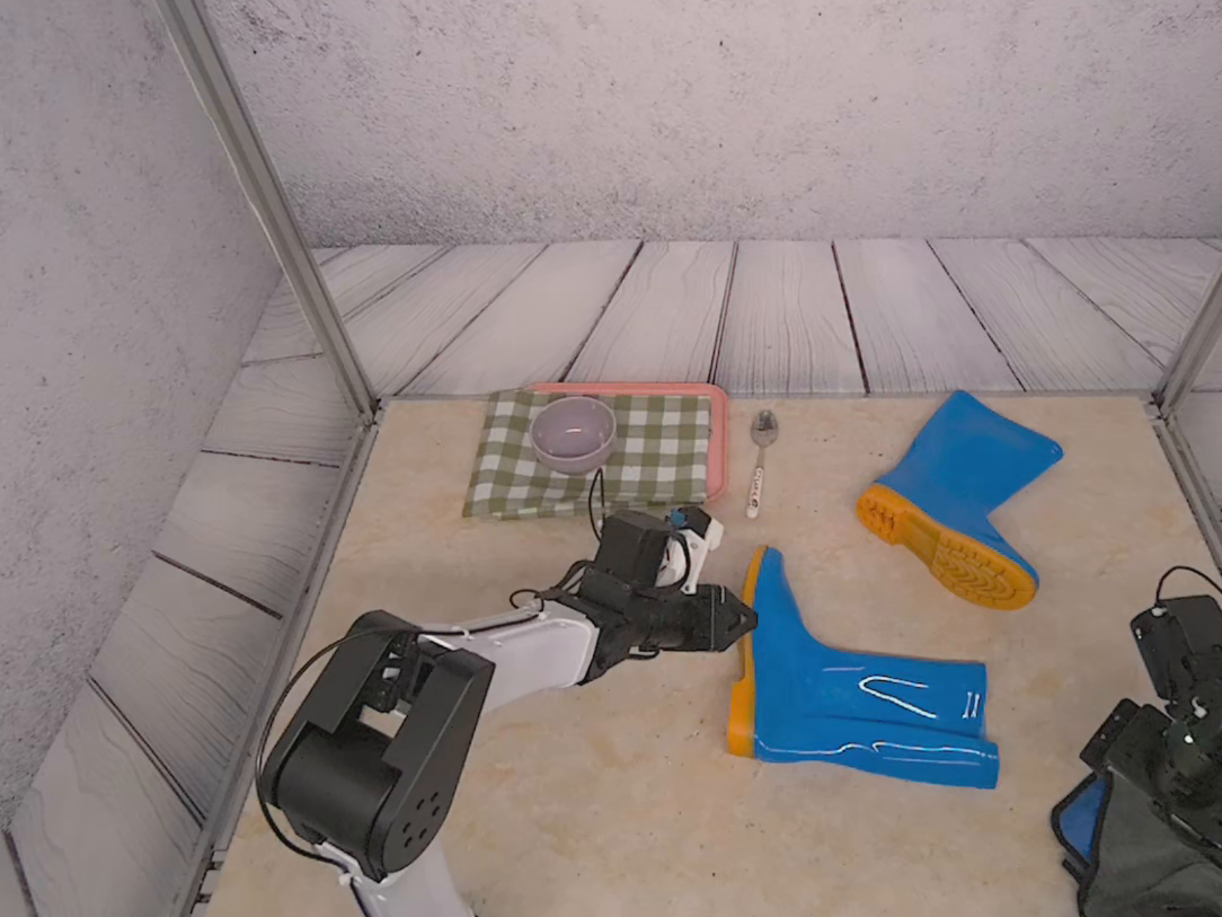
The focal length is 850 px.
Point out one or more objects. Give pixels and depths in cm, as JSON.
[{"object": "pink tray", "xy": [718, 394], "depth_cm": 122.9}, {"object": "metal spoon white handle", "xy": [763, 426], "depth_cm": 118.2}, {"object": "purple bowl", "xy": [566, 435], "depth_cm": 114.0}]
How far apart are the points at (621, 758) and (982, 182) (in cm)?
78.1
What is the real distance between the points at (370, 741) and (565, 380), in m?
0.803
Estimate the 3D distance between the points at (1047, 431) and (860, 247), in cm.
38.0
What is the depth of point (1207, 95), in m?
0.936
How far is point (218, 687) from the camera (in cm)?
92.0
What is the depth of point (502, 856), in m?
0.832
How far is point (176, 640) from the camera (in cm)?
84.4
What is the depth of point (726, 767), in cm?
88.9
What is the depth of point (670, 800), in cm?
86.6
